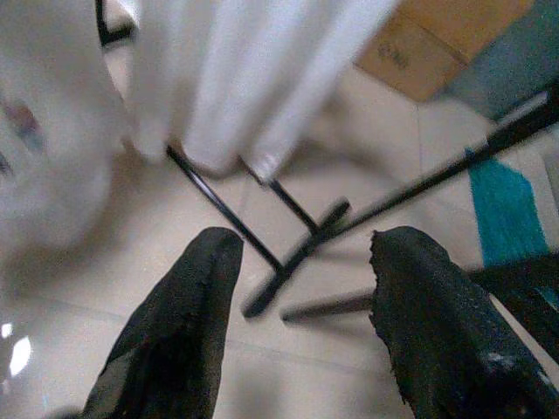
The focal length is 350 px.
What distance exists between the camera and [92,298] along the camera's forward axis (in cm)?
59.4

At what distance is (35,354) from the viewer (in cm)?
53.8

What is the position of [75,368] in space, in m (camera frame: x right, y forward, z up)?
(-0.327, 0.551, -0.255)

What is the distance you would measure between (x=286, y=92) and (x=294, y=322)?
18.24 inches

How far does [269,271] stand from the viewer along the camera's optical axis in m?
0.75

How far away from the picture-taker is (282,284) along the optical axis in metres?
0.75

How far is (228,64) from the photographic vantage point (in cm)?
48.7

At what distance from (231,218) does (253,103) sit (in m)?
0.29

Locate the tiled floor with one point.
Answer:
(349,269)

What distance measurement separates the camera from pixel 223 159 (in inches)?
26.94

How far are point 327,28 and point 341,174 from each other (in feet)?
1.82

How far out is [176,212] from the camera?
71.7 centimetres

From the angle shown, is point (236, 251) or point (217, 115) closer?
point (236, 251)

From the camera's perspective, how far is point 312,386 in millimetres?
698

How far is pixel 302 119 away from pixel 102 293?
456 mm

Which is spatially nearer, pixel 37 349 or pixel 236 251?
pixel 236 251

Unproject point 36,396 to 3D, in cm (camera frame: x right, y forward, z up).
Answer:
(-36.7, 52.1, -28.1)

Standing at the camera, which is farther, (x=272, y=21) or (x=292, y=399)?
(x=292, y=399)
